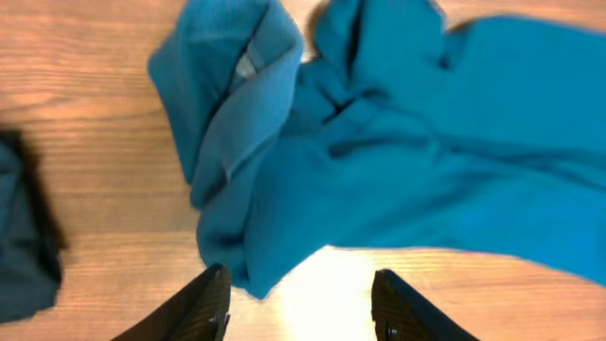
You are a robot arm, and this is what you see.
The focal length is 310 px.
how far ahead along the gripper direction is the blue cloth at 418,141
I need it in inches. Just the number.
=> 7.5
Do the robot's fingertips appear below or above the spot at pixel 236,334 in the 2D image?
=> above
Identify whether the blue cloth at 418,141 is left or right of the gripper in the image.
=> right
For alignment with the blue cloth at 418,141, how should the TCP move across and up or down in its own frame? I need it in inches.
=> right by 4.1 / down by 1.0
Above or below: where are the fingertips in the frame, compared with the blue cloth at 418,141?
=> below
